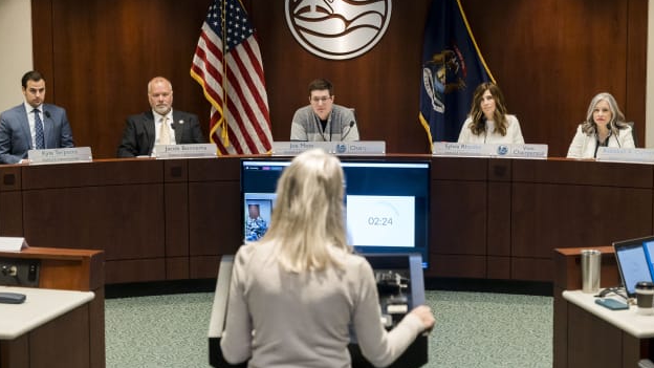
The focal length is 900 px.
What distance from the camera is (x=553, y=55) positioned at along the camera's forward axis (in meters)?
8.58

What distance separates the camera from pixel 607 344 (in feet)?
12.2

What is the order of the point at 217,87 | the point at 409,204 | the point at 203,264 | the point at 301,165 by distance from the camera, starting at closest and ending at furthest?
the point at 301,165 < the point at 409,204 < the point at 203,264 < the point at 217,87

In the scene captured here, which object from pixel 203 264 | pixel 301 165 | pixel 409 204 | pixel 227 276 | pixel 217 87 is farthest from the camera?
pixel 217 87

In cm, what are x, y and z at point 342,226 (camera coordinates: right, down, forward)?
(4, 12, 247)

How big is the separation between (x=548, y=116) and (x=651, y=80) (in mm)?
976

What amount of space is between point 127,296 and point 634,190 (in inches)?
144

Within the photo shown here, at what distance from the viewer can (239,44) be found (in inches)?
328

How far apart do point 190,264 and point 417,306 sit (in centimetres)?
376

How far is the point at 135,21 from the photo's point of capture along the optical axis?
335 inches

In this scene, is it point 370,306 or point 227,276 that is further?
point 227,276

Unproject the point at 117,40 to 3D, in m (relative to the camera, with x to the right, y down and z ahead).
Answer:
(-1.96, -1.35, 8.48)

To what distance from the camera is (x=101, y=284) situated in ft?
13.3

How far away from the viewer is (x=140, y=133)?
694cm

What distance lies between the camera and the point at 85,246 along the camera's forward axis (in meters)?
6.26

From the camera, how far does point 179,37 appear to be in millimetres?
8579

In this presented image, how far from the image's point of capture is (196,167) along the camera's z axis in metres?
6.47

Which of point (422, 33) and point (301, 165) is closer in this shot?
point (301, 165)

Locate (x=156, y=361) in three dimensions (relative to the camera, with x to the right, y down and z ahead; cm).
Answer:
(-96, 99, 507)

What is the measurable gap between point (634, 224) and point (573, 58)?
2.80 meters

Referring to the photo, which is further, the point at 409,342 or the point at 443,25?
the point at 443,25

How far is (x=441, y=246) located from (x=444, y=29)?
272 cm

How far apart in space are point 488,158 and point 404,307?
350 cm
